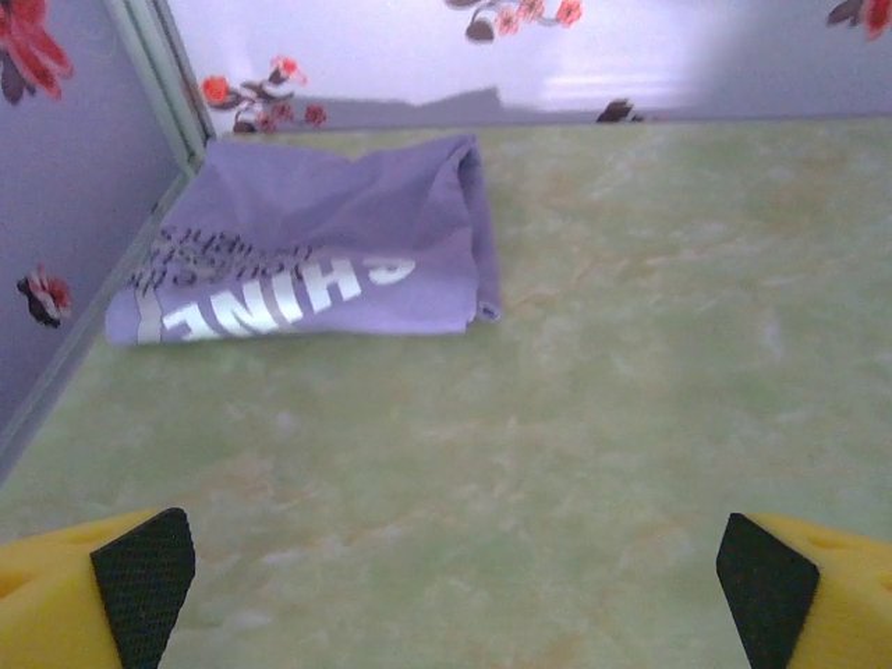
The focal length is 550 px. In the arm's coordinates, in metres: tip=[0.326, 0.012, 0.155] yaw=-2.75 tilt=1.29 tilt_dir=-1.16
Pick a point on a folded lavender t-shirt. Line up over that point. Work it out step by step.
Folded lavender t-shirt: at (321, 251)
Spot straight below the gripper: below the image
Offset right in the image ≈ -0.086 m
Offset up in the image ≈ 0.216 m
Image right, in the arm's axes = (cos(yaw), sin(yaw)) = (cos(-2.75), sin(-2.75)) = (-0.924, -0.382)
Image up, in the arm's axes = (-sin(yaw), cos(yaw)) = (0.382, -0.924)
Move = offset right · image right + offset up · image up = -0.086 · (-0.924, -0.382) + 0.216 · (0.382, -0.924) = (0.162, -0.167) m
New position = tip + move = (0.326, 0.012) + (0.162, -0.167) = (0.488, -0.155) m
Distance to move = √(0.162² + (-0.167)²) = 0.233 m
Lined up to begin with (within 0.02 m)? 0.233 ≥ 0.02, so no
